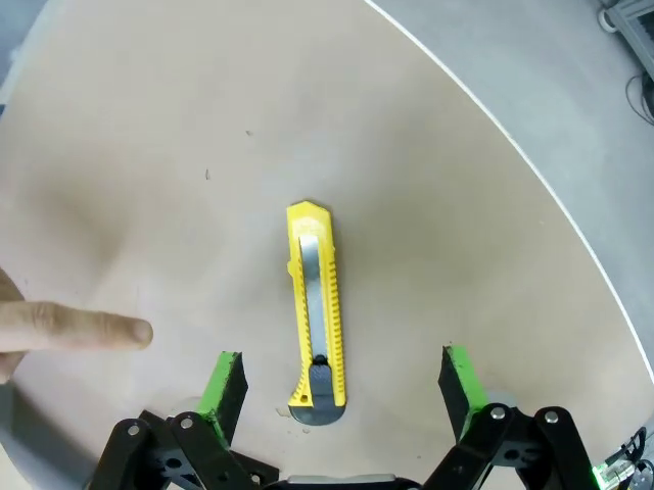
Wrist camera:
Query: I'm trying to figure out if the spot at (312, 359) or the spot at (211, 86) is closer to the camera. Which?
Result: the spot at (211, 86)
Query: What depth does the camera see the spot at (508, 345) at?
Result: about 8.4 inches
Query: Which of the spot at (402, 366) or the spot at (430, 93) is the shorter distance from the camera?
Result: the spot at (430, 93)
Query: Which is nearest the camera out of the spot at (242, 449) and the spot at (602, 29)?
Result: the spot at (242, 449)
